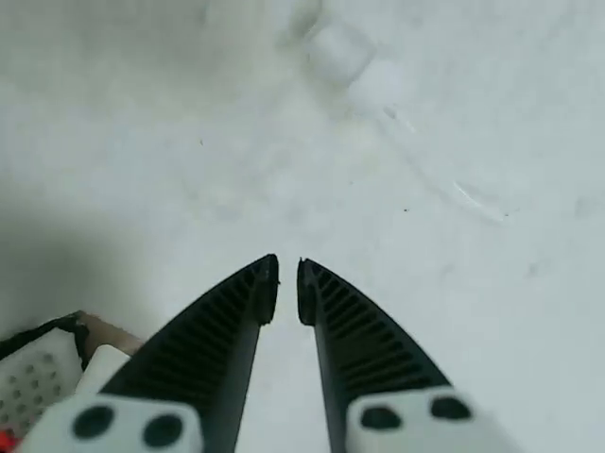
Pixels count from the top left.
Input: camera distance: the surface at (224, 289) less than the surface at (126, 380)?
Output: no
Input: What depth does the camera see the surface at (77, 167) at?
Output: 18.8 cm
Input: What's nearer the camera in this picture, the surface at (148, 427) or the surface at (170, 251)?
Output: the surface at (148, 427)
Input: Looking at this photo, what's the depth of the surface at (56, 389)?
Output: 19.3 cm
Input: Say how far the surface at (148, 427) is from the surface at (126, 380).
Output: 1.7 cm
Input: Could you estimate how far the surface at (128, 168) is from the camera?
Output: 18.9 cm
